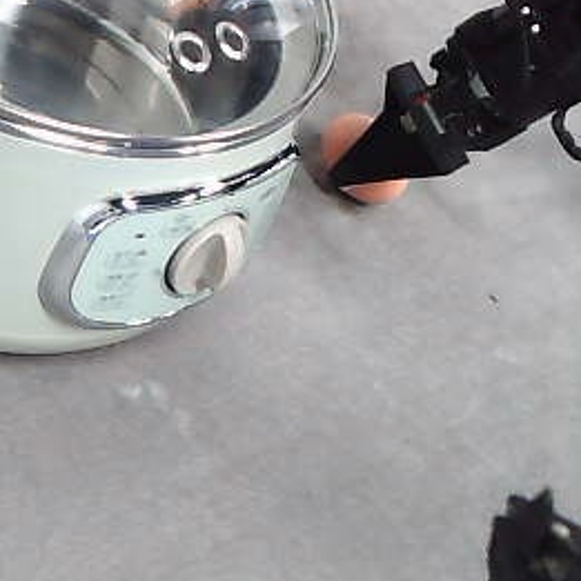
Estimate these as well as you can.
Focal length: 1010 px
Which way, leftward or rightward in the camera's view, must the brown egg at <348, 127> be slid to knock into the knob at <203, 263>?
leftward

If the brown egg at <348, 127> is dragged toward the knob at <203, 263>, which side of the brown egg at <348, 127> trails, left or right?
right

